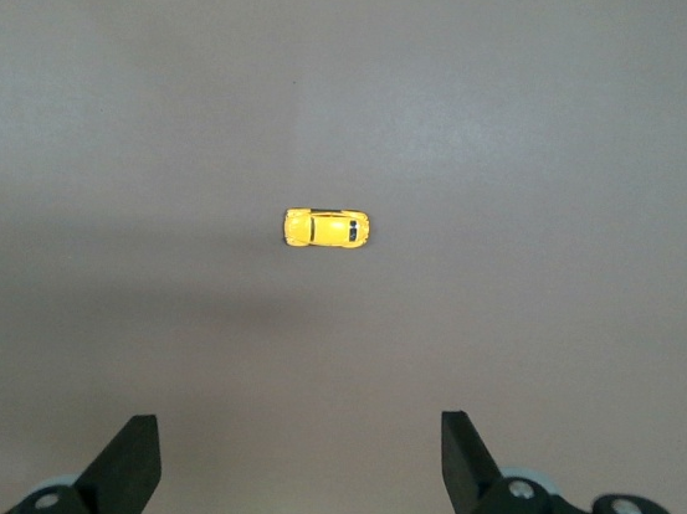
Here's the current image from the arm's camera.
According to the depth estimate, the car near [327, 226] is 578 millimeters from the camera.
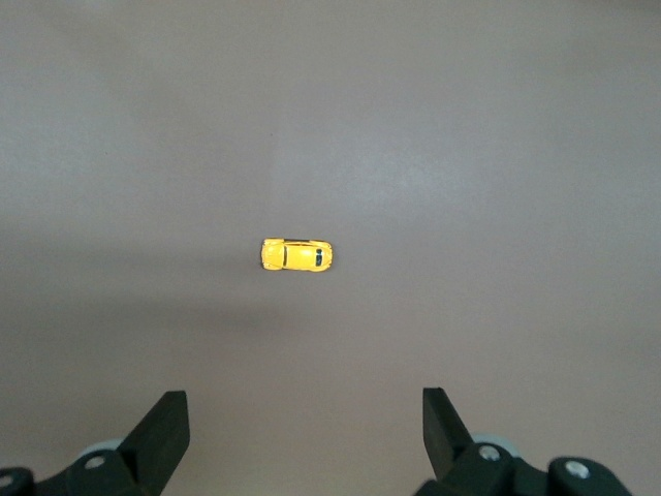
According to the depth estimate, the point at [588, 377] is 653 millimeters from the camera.
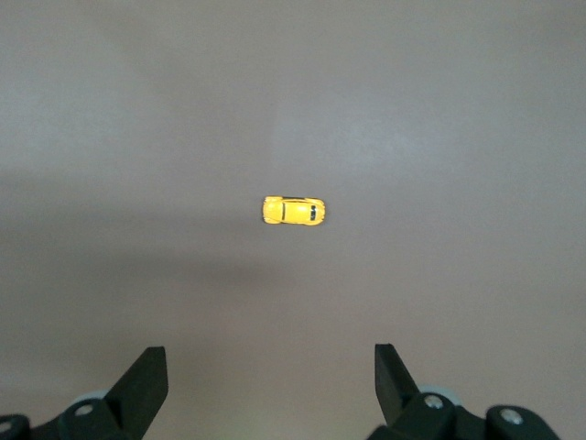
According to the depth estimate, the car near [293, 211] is 586 millimeters from the camera.
